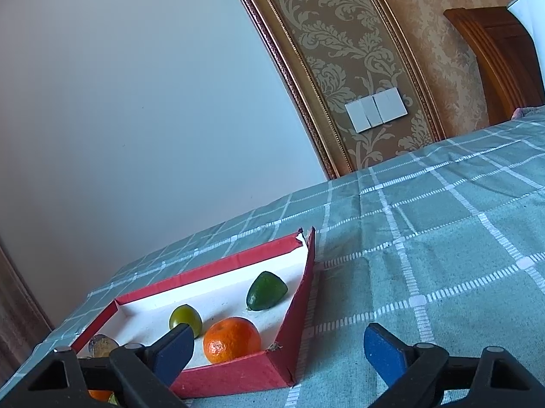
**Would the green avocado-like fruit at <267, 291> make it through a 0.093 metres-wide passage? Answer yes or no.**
yes

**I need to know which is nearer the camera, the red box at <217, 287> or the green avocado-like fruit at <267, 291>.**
the green avocado-like fruit

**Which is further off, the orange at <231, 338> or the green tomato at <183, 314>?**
the green tomato

